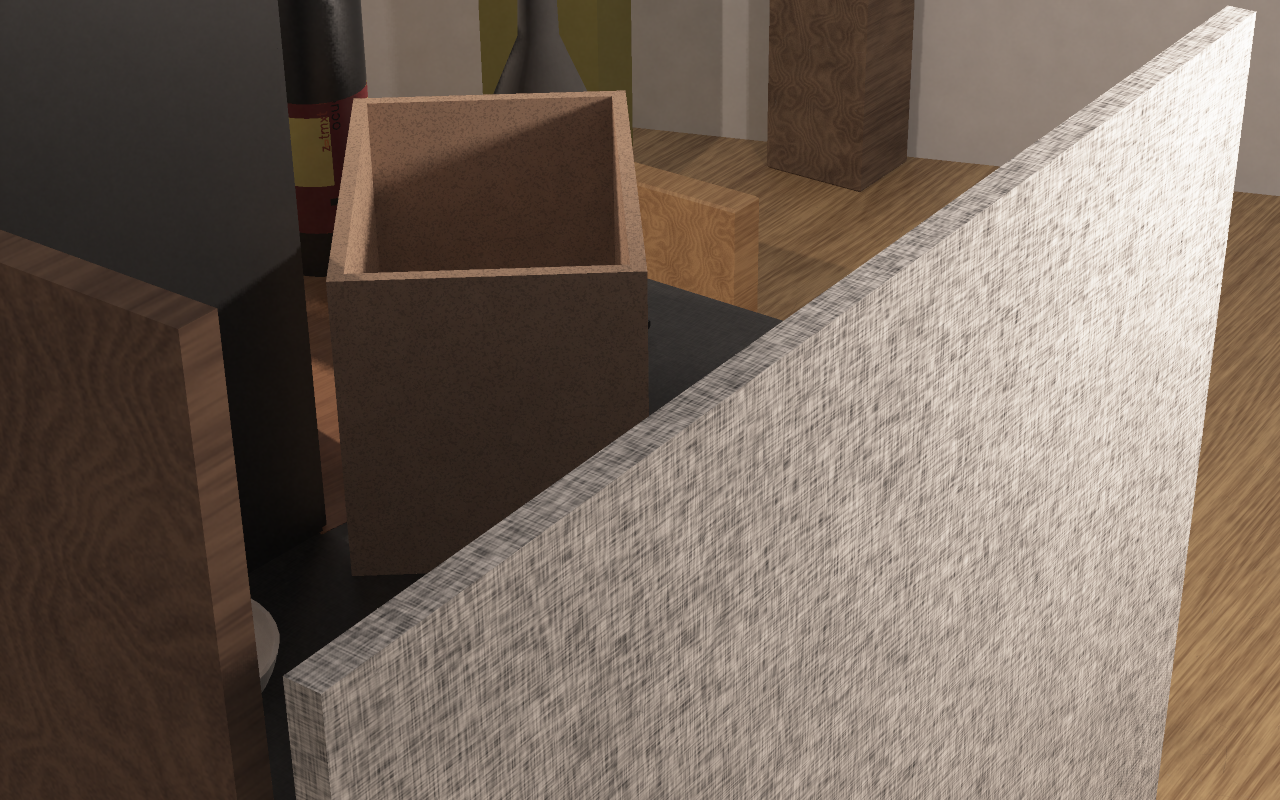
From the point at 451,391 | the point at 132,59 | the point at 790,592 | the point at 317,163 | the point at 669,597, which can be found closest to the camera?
the point at 669,597

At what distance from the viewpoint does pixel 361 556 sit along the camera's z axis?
60.17 inches

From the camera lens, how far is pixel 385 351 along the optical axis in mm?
1453

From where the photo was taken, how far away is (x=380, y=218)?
1725mm

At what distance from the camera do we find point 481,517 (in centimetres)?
151.8

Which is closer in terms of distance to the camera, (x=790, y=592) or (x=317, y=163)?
(x=790, y=592)

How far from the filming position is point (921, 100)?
3973 millimetres

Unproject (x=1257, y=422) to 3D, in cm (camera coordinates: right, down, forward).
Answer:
(86.4, 3.2, 321.6)

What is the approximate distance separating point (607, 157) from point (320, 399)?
0.936 ft

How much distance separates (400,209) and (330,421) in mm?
167

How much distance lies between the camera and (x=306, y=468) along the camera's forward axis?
1.552 metres

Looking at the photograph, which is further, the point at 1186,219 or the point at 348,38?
the point at 348,38

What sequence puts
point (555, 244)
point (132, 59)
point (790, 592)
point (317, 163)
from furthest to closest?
1. point (317, 163)
2. point (555, 244)
3. point (132, 59)
4. point (790, 592)

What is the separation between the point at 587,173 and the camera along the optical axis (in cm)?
171.5

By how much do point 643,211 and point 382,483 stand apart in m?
1.841

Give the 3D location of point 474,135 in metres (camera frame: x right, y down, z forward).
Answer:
(-0.122, -0.195, 1.696)

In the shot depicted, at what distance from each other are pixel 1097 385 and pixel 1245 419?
1.842m

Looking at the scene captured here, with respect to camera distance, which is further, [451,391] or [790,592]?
[451,391]

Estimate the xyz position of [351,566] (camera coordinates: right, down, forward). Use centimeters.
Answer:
(-19.2, 11.1, 153.2)

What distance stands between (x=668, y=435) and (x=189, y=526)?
0.248 metres

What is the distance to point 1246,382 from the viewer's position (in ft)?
10.876

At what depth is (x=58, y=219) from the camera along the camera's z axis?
1321 millimetres

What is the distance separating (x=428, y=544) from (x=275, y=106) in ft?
1.011
